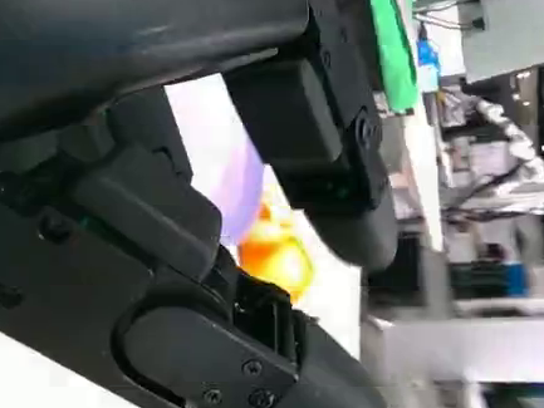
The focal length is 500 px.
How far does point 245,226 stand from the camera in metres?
0.39

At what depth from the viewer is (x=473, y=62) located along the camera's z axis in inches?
52.30

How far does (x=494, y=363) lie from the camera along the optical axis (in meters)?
2.87

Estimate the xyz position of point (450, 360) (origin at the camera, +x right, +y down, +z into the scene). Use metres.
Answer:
(1.079, 0.953, 2.973)

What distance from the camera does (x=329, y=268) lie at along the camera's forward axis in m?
0.71

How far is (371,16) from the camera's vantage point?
893mm

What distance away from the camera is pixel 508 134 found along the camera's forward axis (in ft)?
7.00

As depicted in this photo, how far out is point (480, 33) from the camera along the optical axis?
1360 millimetres

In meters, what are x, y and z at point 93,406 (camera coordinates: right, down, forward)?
(-0.092, 0.105, 0.273)

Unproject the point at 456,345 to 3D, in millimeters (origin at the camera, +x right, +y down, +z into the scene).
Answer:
(1129, 872, 3000)

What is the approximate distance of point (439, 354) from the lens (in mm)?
3019

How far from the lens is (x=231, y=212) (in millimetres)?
396

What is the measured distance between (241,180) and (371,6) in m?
0.61
